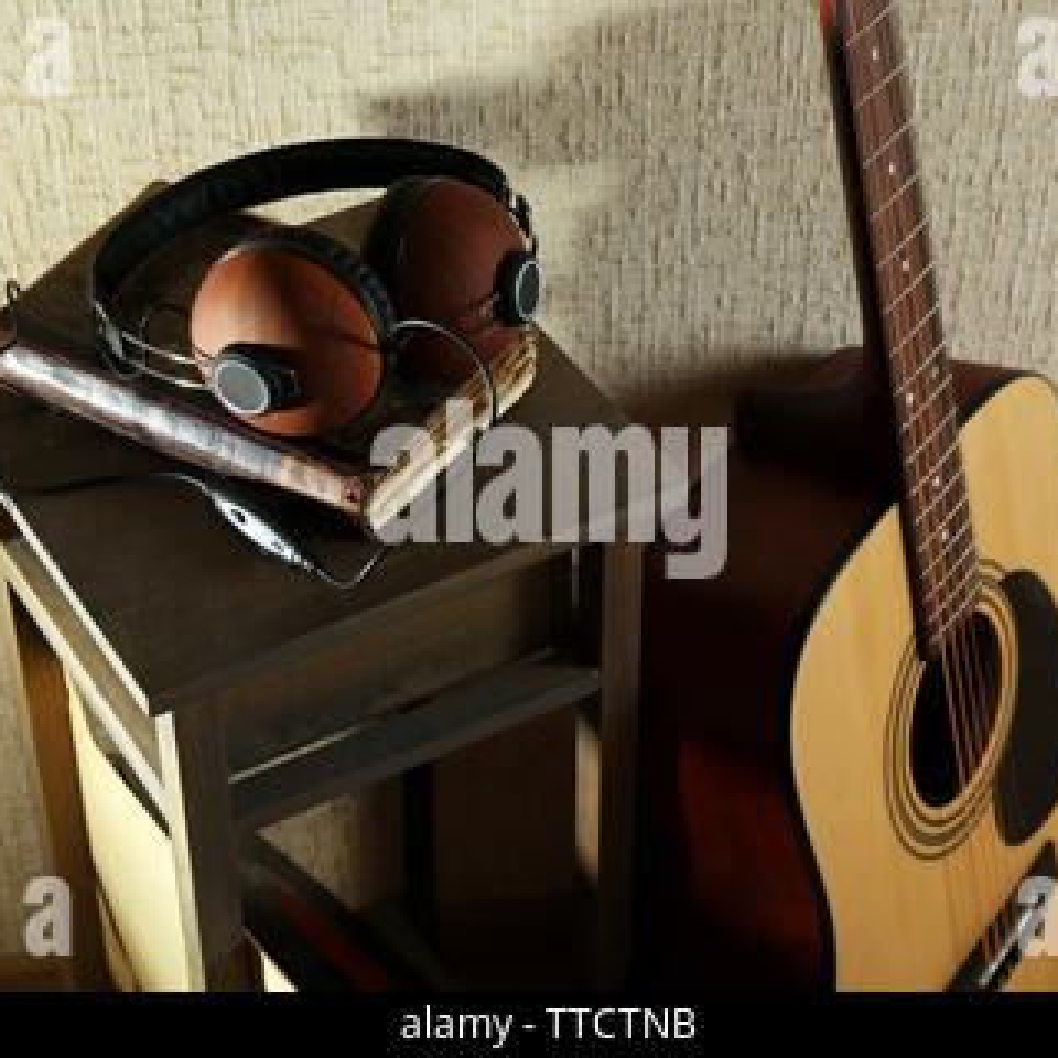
Can you tell me whether the guitar bridge near 1010,930 or the headphone near 328,292 is closer to the camera? Reply in plain English.
Answer:
The headphone is in front.
How long is the headphone headband near 279,186 physically? Reply in plain English.
Answer:
Maybe 18.0 cm.
Hey, how wide's the headphone ear cup near 299,325? Reply in plain English.
Answer:
Somewhere near 7.9 cm.
Width of the wooden table near 302,659 please. Reply in plain English.
Answer:
30.7 cm wide.
Of the headphone ear cup near 299,325 and the headphone headband near 279,186, which has the smaller depth? Reply in plain English.
Answer:
The headphone ear cup, it seems.
What's the camera depth reading for the wooden table near 302,659? Reply in plain English.
Answer:
Approximately 91.0 cm.
